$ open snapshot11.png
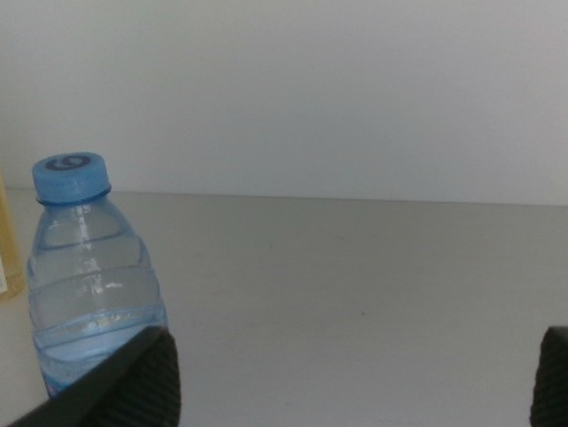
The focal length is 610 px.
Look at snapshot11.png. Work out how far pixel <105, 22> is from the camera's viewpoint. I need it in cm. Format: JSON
{"result_cm": 61.5}
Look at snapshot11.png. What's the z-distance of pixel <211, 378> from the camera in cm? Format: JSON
{"result_cm": 39.6}
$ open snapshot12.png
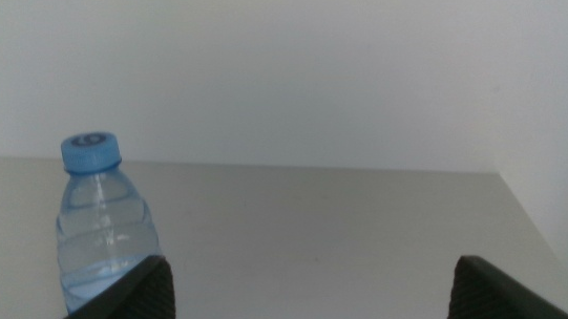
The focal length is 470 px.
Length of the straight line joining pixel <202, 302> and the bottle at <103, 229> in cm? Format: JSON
{"result_cm": 13.5}
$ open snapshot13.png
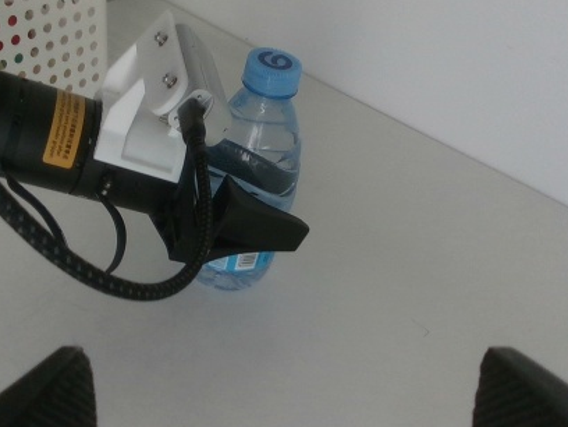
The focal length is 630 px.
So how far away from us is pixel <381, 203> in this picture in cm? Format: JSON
{"result_cm": 53.8}
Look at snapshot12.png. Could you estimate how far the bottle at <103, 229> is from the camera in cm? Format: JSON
{"result_cm": 29.5}
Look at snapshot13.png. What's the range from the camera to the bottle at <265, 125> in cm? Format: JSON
{"result_cm": 35.2}
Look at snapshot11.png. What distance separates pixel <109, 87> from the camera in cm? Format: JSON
{"result_cm": 64.3}
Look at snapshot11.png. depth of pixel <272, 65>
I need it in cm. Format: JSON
{"result_cm": 61.0}
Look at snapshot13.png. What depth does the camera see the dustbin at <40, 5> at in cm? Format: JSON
{"result_cm": 48.3}
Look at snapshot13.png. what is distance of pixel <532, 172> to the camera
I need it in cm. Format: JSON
{"result_cm": 57.2}
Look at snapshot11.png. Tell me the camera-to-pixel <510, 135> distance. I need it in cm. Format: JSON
{"result_cm": 60.8}
